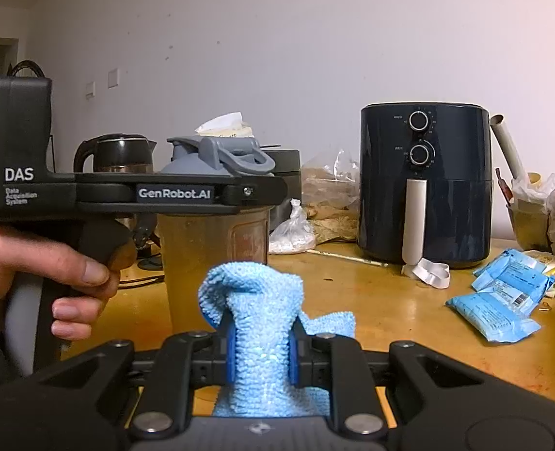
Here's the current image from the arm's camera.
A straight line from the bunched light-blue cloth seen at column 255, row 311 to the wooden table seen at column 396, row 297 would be 40.5 cm long.
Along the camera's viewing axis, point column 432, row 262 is 53.7 cm out.
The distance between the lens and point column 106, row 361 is 7.4 cm.
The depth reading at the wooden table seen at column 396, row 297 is 47.6 cm.
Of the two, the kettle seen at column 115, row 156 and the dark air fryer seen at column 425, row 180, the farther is the kettle.
